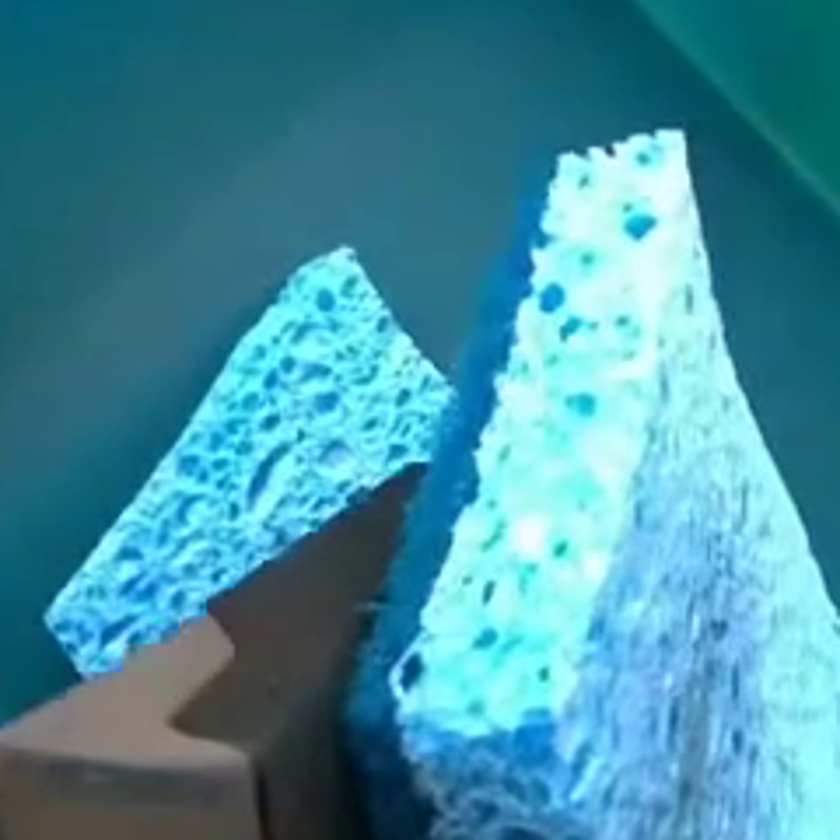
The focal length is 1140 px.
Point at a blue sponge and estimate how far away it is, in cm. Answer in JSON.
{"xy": [327, 404], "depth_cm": 17.0}
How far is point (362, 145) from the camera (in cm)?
19.2
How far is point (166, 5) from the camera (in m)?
0.18
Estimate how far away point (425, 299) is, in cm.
18.9
